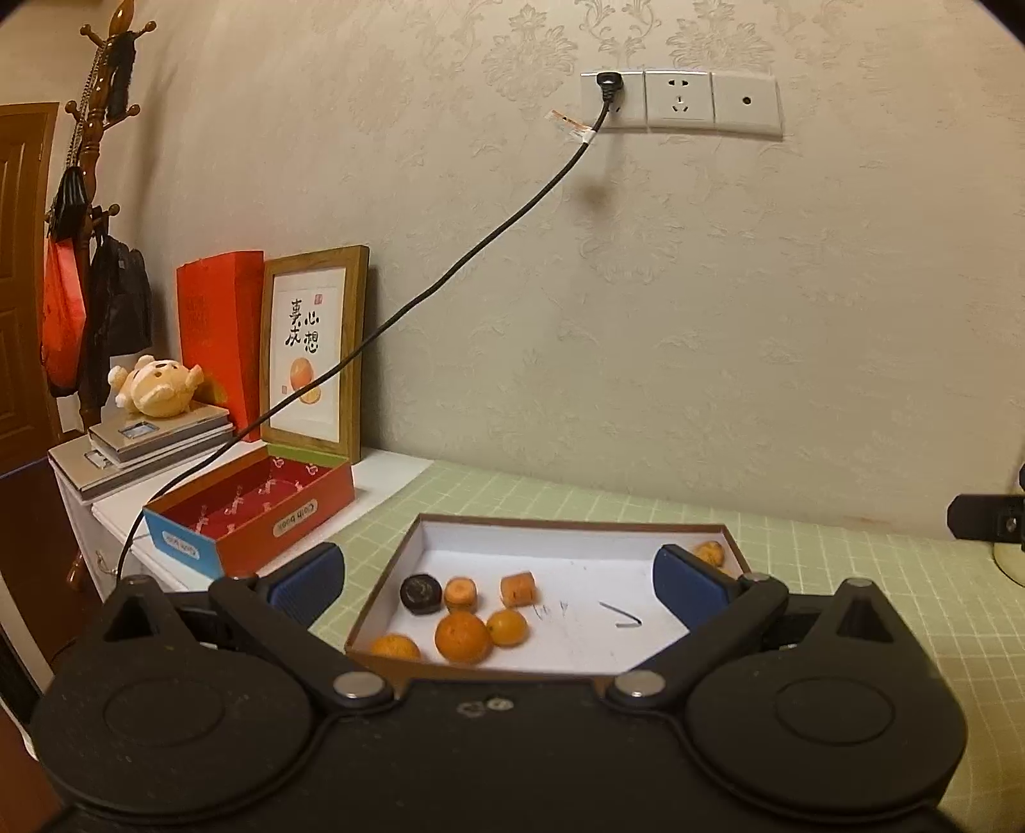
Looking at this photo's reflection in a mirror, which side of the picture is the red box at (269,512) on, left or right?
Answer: right
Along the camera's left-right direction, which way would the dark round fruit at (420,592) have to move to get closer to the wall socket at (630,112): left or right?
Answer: right
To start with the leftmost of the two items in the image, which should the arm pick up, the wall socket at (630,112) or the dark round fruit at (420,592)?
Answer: the dark round fruit
